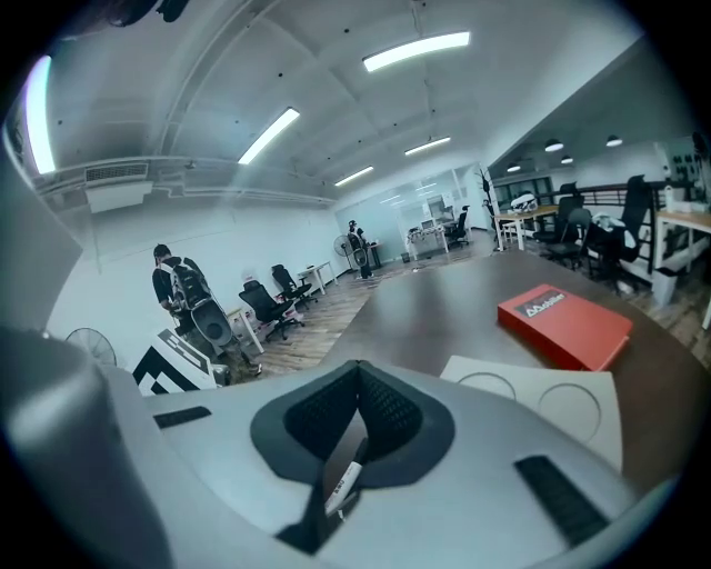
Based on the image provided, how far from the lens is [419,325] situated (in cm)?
43.0

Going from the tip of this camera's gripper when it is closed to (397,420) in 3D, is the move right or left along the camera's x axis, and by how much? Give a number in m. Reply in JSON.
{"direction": "right", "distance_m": 0.027}

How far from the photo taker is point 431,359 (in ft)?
0.981

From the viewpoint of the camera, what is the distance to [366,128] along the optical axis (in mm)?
3125

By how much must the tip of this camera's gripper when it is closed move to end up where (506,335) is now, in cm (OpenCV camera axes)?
(31.1, 5.8, 16.2)

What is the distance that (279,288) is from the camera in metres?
3.580

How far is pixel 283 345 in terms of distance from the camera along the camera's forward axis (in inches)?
88.20

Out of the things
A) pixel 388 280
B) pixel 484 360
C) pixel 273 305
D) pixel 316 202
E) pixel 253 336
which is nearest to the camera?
pixel 484 360

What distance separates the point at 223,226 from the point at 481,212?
6736 millimetres

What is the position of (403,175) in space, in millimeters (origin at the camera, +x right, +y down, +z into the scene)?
(1389, -3199, 4457)

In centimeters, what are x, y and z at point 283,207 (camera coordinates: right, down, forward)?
(-196.6, -197.3, 404.2)

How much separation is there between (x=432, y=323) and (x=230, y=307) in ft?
10.789

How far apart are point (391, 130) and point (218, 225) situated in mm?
4588

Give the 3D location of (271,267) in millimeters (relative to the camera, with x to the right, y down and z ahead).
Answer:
(-1923, -312, 3497)

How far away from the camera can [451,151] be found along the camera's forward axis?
3.670 m

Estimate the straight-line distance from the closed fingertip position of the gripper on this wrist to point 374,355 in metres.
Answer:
0.297

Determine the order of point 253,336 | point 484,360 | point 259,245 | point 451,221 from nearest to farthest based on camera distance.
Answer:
point 484,360 → point 253,336 → point 259,245 → point 451,221

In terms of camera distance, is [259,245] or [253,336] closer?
[253,336]

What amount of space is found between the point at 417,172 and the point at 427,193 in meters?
0.704

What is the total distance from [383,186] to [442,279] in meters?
5.063

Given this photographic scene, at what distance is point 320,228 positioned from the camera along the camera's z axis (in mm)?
5196

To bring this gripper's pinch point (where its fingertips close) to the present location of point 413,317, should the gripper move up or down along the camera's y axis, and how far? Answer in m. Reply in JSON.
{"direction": "down", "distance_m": 0.054}

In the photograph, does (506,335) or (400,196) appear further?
(400,196)

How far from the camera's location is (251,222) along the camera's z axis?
10.486 ft

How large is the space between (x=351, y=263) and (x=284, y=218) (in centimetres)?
278.3

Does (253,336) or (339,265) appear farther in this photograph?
(339,265)

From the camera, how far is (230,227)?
2.772m
